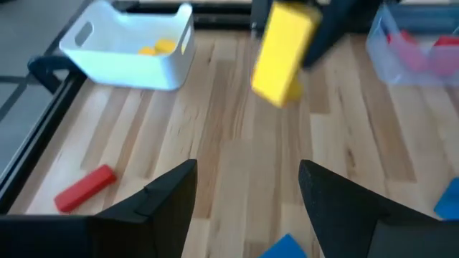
Relative to the gripper, the blue block at column 447, row 208 is on the right.
Along the gripper's pointing direction, the blue block at column 447, row 208 lies ahead of the fingertips by 12 cm.
